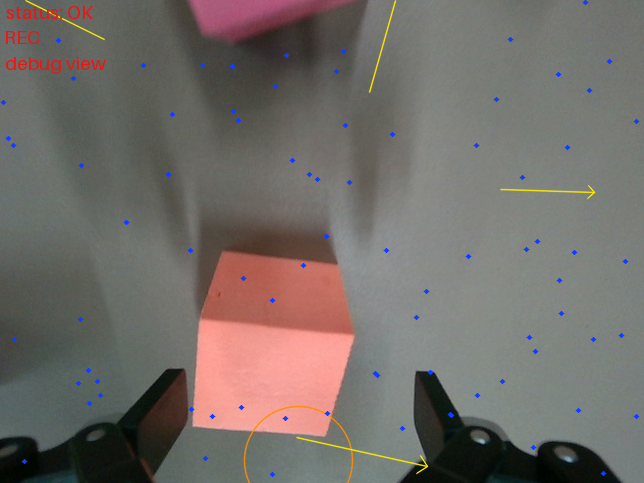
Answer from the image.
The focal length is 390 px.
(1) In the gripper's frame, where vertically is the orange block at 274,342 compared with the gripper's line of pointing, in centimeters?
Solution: Nudge it 2.5cm up.
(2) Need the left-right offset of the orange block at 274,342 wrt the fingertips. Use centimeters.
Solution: 1.0cm left, more or less.
